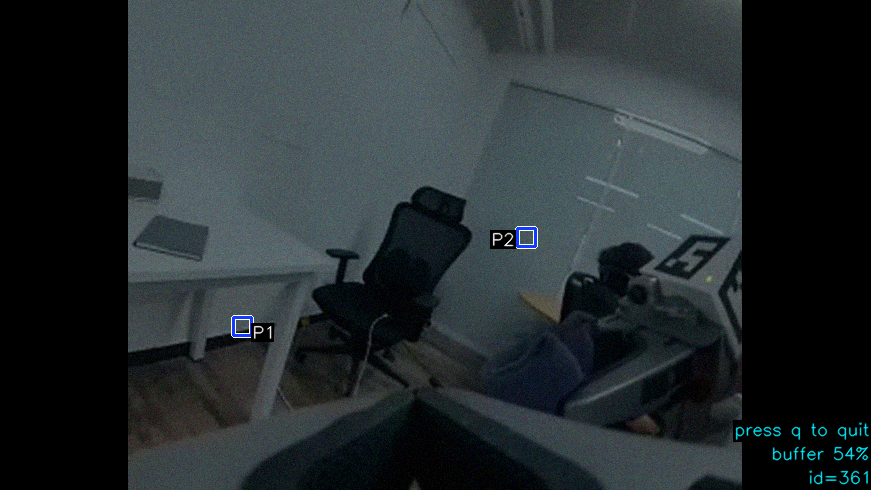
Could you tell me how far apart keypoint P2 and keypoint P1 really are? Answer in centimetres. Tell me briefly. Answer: Approximately 219 centimeters.
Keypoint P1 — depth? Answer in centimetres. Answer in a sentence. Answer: It's roughly 143 centimeters from the lens.
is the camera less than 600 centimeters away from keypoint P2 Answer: Yes.
